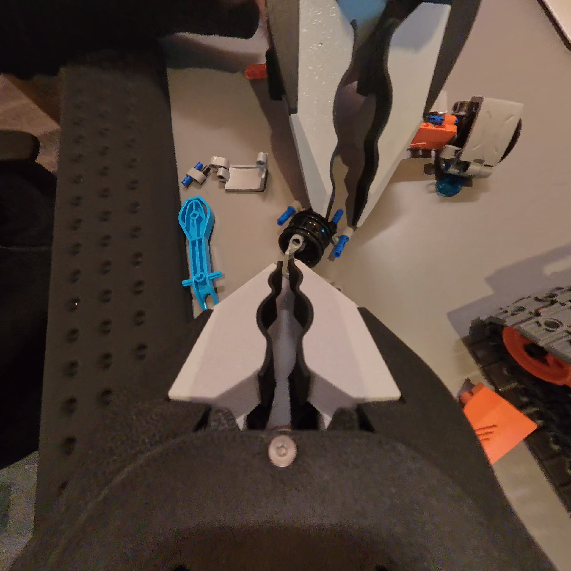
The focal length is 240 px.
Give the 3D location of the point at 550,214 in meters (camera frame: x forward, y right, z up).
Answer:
(0.159, 0.176, 0.047)

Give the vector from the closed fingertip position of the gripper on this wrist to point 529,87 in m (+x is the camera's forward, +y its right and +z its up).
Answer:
(0.035, 0.191, 0.141)

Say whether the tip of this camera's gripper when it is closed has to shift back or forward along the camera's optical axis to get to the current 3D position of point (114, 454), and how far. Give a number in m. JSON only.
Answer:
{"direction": "back", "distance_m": 0.101}

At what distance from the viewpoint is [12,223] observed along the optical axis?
9.29 inches

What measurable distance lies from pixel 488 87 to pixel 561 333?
0.684ft

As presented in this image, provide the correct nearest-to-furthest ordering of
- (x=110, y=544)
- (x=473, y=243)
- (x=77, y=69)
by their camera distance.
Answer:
(x=110, y=544) → (x=473, y=243) → (x=77, y=69)

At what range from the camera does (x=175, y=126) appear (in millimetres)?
227

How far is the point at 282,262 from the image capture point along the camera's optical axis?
0.14 meters

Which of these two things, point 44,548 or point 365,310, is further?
point 365,310

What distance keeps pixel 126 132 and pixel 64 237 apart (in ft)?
0.33

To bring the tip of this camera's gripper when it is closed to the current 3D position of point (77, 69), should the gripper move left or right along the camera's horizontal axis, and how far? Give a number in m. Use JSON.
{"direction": "left", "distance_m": 0.206}

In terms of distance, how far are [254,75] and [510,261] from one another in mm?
262

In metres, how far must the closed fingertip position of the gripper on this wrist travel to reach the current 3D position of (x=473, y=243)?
0.13

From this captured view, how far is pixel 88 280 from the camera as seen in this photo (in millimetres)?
168

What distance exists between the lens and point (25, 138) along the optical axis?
1.516 feet

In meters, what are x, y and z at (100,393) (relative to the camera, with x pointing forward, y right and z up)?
(0.145, -0.111, -0.065)

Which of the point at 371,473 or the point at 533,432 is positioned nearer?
the point at 371,473

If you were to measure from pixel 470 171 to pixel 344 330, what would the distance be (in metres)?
0.15

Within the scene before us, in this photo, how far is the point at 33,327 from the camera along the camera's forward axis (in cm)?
22.2

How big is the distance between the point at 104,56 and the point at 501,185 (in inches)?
14.71

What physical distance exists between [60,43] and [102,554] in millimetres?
387

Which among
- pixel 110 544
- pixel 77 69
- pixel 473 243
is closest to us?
pixel 110 544

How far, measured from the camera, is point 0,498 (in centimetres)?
89.5

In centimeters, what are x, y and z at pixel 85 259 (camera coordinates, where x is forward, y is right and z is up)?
(17.3, -14.4, 1.9)

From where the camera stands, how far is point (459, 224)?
16.6 centimetres

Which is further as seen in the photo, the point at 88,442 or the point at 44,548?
the point at 88,442

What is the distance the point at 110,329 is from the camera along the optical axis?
0.16m
